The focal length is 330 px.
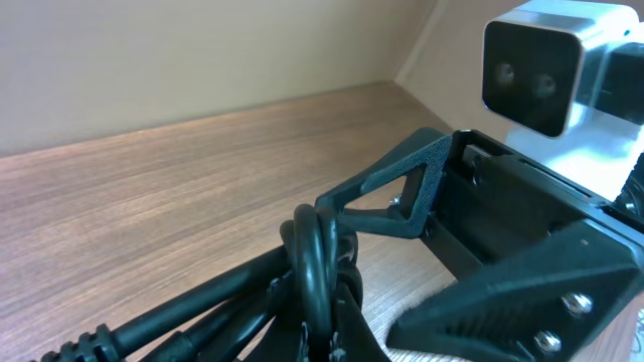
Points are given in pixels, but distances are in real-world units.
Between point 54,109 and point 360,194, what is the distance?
0.509m

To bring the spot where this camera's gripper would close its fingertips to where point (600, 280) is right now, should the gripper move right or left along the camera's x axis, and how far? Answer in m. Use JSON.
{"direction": "right", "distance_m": 0.086}

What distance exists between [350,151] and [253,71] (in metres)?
0.254

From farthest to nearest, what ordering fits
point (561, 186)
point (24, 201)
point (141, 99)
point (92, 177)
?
point (141, 99)
point (92, 177)
point (24, 201)
point (561, 186)

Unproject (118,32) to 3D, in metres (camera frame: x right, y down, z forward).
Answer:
(-0.276, -0.202, 0.435)

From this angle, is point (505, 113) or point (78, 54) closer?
point (505, 113)

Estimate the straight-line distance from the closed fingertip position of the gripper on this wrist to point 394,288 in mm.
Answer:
446

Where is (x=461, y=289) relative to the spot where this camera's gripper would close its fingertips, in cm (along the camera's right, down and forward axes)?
(4.5, 0.0, 0.7)

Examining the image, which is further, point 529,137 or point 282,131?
point 282,131

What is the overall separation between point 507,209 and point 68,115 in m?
0.570

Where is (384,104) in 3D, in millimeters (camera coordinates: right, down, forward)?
(169, -210, 880)

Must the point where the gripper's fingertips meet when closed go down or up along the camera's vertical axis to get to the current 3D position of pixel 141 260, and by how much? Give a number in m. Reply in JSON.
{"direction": "down", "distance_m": 0.067}

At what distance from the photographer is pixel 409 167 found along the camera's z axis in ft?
0.527

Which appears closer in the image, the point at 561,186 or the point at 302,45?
the point at 561,186

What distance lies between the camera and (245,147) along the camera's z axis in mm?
608

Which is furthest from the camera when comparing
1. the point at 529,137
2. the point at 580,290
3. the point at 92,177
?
the point at 92,177

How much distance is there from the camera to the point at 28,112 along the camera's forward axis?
437mm

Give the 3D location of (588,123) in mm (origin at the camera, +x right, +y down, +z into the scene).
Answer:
(98, -22, 119)

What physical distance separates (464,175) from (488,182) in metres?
0.017

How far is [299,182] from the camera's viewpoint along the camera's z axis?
592mm

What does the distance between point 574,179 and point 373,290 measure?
0.390 metres

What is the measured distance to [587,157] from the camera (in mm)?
131

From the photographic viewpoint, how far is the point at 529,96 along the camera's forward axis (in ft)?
0.411

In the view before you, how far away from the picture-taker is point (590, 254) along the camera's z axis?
102 mm

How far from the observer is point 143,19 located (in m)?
0.443

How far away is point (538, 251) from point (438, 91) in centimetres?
90.0

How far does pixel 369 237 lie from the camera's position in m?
0.556
